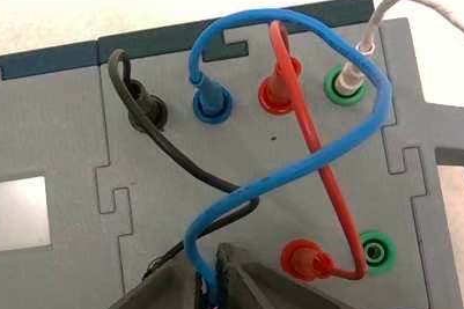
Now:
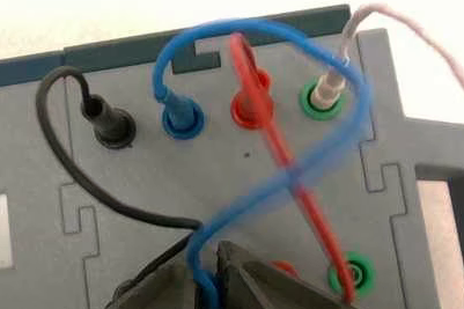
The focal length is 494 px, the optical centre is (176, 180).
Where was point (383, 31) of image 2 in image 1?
[405, 21]
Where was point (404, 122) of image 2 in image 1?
[425, 107]
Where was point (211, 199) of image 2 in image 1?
[238, 180]
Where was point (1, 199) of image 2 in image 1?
[39, 181]
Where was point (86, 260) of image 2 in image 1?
[120, 239]
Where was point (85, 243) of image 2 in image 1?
[119, 222]
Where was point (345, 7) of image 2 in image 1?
out of view
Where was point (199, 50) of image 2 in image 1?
[228, 39]
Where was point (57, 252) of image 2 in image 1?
[92, 231]
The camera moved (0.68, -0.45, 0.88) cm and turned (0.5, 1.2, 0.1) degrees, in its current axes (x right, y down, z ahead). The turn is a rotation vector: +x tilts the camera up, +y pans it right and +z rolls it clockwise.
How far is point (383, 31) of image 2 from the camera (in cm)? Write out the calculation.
Same point in image 1: (405, 21)
Lens distortion: small
Corrected for the turn = (405, 21) rotated by (-0.5, -1.2, -0.1) degrees = (392, 27)
Shift in x = 392 - 383 = 9 px, too small to triangulate
Depth by eye ~ 16.6 cm
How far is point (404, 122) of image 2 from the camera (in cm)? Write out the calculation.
Same point in image 1: (425, 107)
Lens distortion: small
Corrected for the turn = (425, 107) rotated by (-0.5, -1.2, -0.1) degrees = (412, 112)
Shift in y = 112 - 122 = -10 px
Pixels from centre = 112 - 180 = -68 px
Depth = (focal length * move down - pixels from centre * move ahead) / shift = (494 * (-0.45) - (-68) * 0.88) / (-10) = (-222.3 - (-59.84)) / (-10) = -162.46 / (-10) = 16.2 cm
